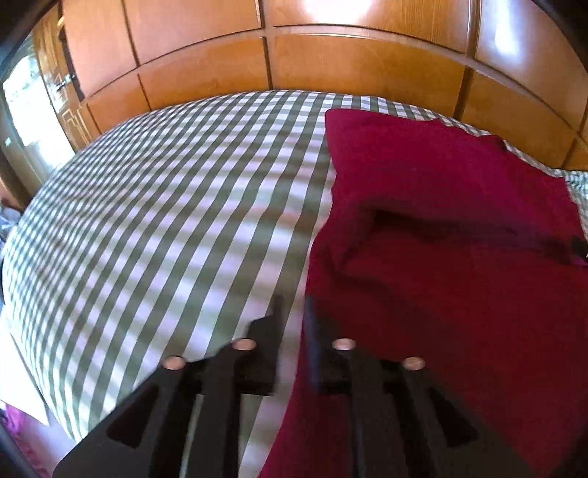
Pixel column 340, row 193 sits 15.8 cm from the camera.
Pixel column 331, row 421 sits 9.1 cm from the camera.
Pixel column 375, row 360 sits 7.0 cm from the camera.
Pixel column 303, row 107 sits 27.9 cm from the camera.
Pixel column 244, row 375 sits 6.8 cm from the camera.
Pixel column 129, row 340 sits 12.2 cm from the camera.
